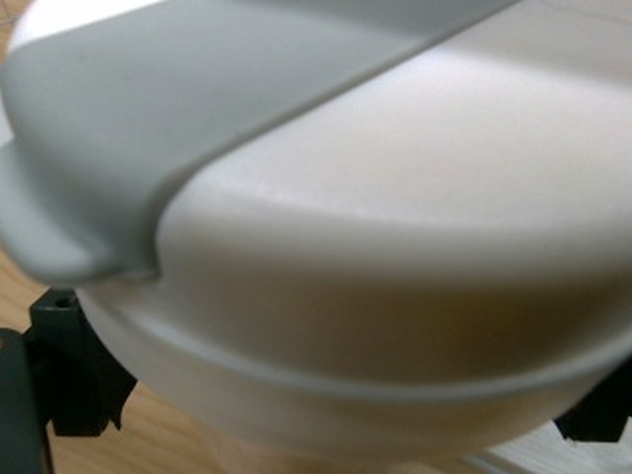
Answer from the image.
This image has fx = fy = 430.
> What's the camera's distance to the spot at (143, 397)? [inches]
Approximately 6.2 inches.
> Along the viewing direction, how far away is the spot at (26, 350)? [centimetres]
Approximately 6.4 centimetres.
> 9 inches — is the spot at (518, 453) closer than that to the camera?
Yes.
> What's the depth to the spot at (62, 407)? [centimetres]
Approximately 7.3 centimetres.
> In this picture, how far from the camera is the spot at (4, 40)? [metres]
Approximately 0.332 metres.
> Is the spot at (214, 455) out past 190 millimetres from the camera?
No.
